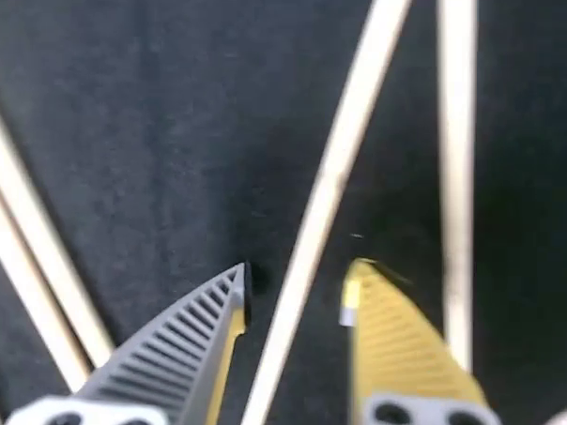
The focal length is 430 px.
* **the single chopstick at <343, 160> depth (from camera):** 4.1 in
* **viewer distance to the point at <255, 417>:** 5.3 in
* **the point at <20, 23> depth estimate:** 3.6 in
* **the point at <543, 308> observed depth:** 4.8 in
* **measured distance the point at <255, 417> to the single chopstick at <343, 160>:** 3.4 in
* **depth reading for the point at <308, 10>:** 3.6 in
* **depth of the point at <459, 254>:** 4.5 in
